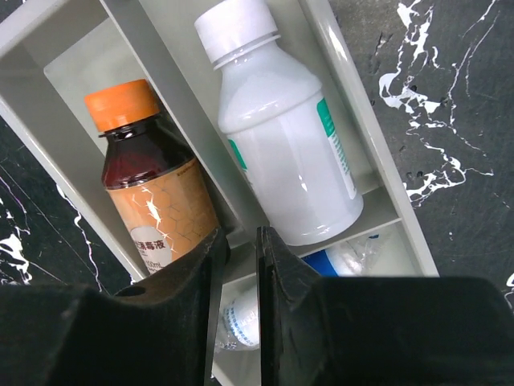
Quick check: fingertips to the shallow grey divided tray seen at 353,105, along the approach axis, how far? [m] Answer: 0.023
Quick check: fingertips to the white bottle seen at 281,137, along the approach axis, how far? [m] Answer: 0.013
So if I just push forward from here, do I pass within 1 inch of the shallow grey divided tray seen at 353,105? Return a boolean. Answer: false
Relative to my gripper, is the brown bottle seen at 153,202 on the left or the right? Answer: left
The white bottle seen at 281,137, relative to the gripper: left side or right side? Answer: right
